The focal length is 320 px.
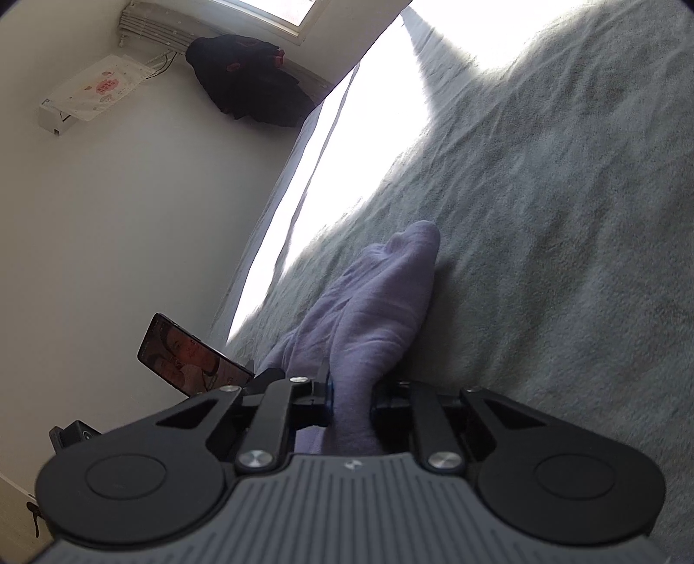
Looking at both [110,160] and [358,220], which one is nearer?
[358,220]

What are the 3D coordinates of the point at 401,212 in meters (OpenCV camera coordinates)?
(0.036, -0.054, 0.226)

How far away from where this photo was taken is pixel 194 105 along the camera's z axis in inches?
77.47

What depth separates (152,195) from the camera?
5.199 ft

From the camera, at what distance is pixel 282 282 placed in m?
0.448

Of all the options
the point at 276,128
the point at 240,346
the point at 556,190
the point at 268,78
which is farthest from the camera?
the point at 276,128

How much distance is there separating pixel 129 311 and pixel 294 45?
223.8 centimetres

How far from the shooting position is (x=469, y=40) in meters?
0.259

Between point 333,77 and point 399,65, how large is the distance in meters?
2.174

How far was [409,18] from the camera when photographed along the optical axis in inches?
29.35

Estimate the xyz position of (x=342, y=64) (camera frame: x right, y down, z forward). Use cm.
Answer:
(-6.7, -175.7, 210.1)

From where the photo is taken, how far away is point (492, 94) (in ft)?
0.601

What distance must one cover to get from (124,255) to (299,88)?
1687 mm

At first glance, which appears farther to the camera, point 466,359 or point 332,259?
point 332,259

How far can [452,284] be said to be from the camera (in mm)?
137

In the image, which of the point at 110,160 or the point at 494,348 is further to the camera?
the point at 110,160

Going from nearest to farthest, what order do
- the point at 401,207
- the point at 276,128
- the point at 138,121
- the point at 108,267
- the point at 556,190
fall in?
the point at 556,190, the point at 401,207, the point at 108,267, the point at 138,121, the point at 276,128

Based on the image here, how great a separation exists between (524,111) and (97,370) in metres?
1.683

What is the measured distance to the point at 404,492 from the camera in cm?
4.8

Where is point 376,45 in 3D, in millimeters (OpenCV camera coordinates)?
(106, -1017, 1073)

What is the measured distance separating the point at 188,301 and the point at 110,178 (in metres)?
0.909

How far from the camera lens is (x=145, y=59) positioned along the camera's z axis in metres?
1.765

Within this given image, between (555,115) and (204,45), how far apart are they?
273.5cm
